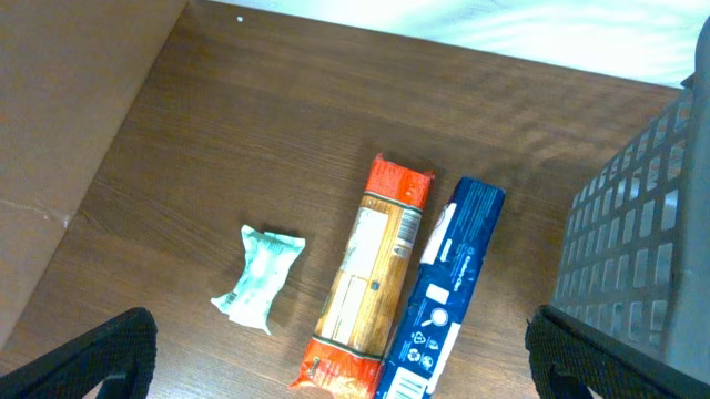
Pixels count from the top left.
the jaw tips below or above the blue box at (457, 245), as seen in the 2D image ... below
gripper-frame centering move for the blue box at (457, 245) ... 11.0 centimetres to the right / 14.4 centimetres down
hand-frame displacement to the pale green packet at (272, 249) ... 10.4 centimetres to the left / 18.2 centimetres down / 30.5 centimetres forward
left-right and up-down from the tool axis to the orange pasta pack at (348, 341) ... 0.8 centimetres to the left / 25.1 centimetres down
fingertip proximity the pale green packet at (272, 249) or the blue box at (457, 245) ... the blue box
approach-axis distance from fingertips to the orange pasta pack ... 22.4 centimetres
